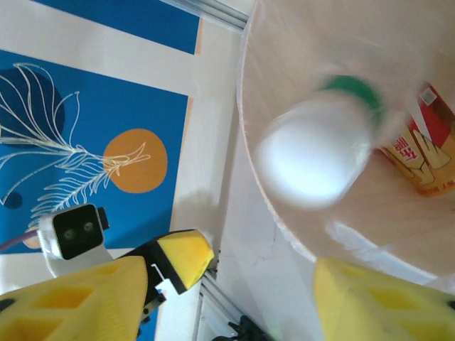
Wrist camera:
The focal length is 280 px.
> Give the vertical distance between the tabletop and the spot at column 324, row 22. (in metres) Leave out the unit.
0.236
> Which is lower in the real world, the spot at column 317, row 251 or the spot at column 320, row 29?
spot at column 320, row 29
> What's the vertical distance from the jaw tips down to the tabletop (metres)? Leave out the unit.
0.358
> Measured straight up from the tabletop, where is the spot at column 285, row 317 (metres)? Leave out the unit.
0.000
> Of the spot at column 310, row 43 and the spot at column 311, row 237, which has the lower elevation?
spot at column 310, row 43
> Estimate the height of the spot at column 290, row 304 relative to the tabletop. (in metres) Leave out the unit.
0.000
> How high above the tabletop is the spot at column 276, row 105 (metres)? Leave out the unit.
0.266
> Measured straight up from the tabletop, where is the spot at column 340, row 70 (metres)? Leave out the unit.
0.201
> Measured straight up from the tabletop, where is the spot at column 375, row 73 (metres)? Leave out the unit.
0.157
